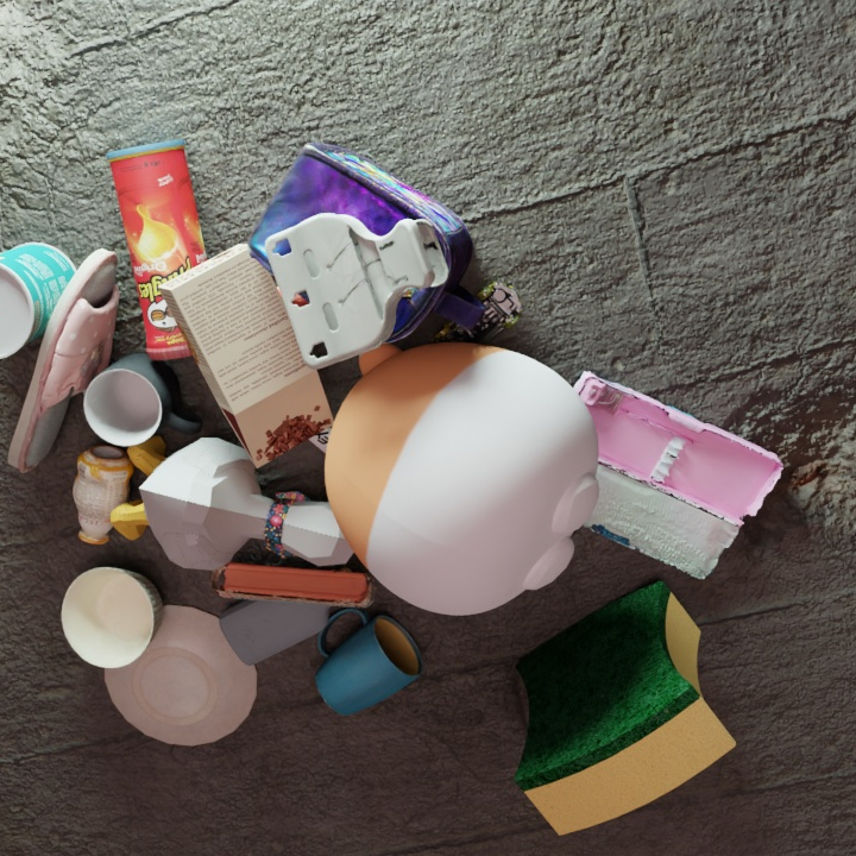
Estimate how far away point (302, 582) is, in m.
1.179
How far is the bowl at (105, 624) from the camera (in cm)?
126.1
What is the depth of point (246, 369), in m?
1.063
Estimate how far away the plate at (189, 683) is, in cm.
130.8
